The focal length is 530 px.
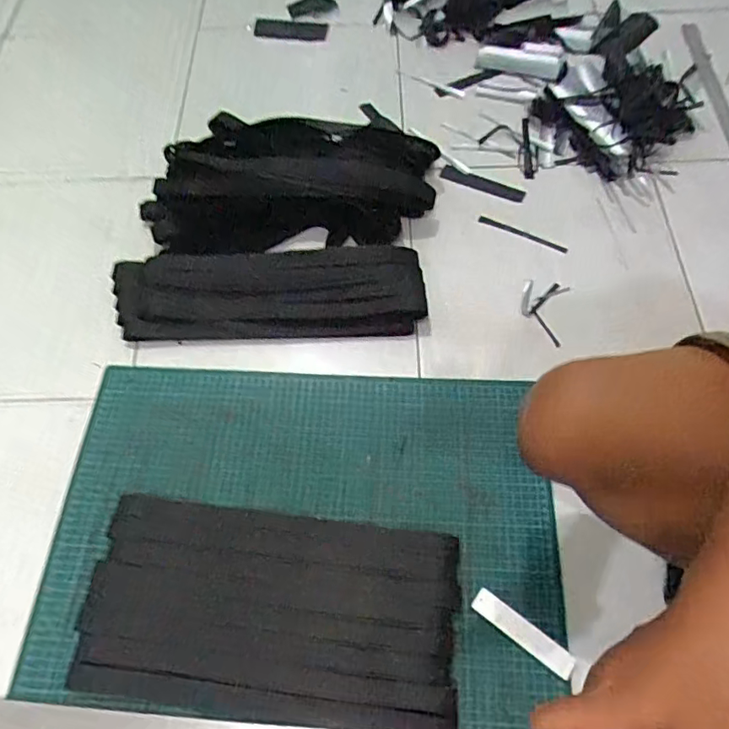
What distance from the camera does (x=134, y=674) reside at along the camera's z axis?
563 mm

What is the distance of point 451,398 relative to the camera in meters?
0.692

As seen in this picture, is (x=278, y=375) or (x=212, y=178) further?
(x=212, y=178)

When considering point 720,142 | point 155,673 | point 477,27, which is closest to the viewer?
point 155,673

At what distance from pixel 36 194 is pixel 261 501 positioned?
66.8 cm

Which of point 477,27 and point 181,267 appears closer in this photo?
point 181,267

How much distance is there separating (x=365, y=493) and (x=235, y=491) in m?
0.158

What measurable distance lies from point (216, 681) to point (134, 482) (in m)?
0.246

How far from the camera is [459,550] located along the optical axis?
2.008 ft

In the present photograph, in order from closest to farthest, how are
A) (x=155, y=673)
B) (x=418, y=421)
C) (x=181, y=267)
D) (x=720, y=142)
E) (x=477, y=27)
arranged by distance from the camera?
(x=155, y=673), (x=418, y=421), (x=181, y=267), (x=720, y=142), (x=477, y=27)

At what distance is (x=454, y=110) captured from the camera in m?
0.897

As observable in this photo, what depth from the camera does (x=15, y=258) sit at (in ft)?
2.671

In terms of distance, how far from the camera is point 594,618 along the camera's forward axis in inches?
22.85

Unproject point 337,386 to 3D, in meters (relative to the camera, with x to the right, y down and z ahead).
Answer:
(-0.035, 0.030, 0.704)

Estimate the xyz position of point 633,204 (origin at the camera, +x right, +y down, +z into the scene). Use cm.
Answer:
(41.7, -24.8, 82.0)

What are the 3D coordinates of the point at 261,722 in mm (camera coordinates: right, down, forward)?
(-106, 369, 544)

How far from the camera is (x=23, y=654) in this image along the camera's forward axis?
1.925 feet

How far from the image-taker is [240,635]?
0.567 meters

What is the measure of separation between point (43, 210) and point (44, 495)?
18.30 inches

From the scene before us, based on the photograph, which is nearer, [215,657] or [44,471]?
[215,657]

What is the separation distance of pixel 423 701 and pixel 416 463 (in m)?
0.252

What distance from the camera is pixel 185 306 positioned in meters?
0.733

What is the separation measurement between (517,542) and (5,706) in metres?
0.582
